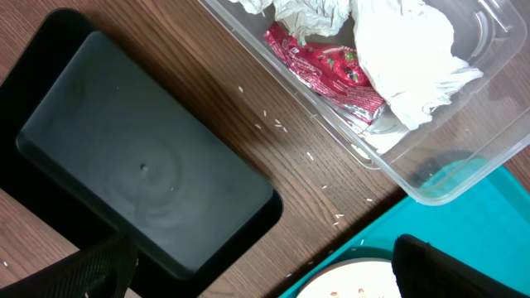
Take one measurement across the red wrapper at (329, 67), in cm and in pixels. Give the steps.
True size ≈ 12.1 cm
Edge pixels: (271, 25), (383, 105)
Apparent size = sqrt((383 - 271)^2 + (105 - 25)^2) = 138 px
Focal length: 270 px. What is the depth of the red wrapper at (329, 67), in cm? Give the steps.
Depth = focal length * true size / apparent size = 270 * 12.1 / 138 = 23.7 cm
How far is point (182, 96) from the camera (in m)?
0.277
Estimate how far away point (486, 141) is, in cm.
27.1
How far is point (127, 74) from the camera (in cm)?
27.3
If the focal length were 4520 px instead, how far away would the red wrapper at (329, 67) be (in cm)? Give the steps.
Depth = focal length * true size / apparent size = 4520 * 12.1 / 138 = 396.3 cm
